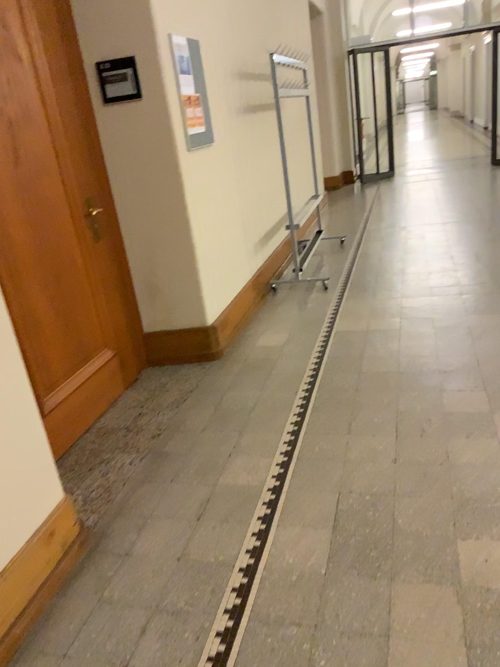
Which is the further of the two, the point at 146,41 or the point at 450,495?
the point at 146,41

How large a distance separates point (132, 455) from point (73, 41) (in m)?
2.12

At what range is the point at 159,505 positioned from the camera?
2184 millimetres

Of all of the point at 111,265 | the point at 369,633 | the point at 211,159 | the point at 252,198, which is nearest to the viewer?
the point at 369,633

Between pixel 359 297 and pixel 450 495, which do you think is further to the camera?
pixel 359 297

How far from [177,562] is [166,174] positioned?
2049 mm

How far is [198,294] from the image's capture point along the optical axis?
132 inches

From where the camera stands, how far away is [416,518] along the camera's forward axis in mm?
1917

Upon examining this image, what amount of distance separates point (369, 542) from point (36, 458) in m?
1.14

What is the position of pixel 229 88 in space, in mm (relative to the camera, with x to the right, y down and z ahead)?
(-140, -1695, 3961)

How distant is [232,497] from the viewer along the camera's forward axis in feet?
7.11

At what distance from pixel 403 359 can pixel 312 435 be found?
0.87m

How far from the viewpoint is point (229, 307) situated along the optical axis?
3828 millimetres

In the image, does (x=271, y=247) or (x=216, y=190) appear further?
(x=271, y=247)

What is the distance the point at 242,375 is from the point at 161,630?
1.68m

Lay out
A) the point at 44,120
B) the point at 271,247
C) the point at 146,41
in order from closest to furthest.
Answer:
the point at 44,120
the point at 146,41
the point at 271,247

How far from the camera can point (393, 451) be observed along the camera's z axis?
7.58ft

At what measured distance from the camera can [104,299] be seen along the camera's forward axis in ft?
10.0

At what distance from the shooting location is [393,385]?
2834 mm

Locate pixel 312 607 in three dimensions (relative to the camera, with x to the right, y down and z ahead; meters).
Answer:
(0.19, 0.83, 1.64)

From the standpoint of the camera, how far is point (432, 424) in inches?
96.5

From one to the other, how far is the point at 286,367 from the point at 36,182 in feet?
5.35

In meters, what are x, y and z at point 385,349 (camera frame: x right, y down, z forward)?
(0.80, 0.13, 3.25)
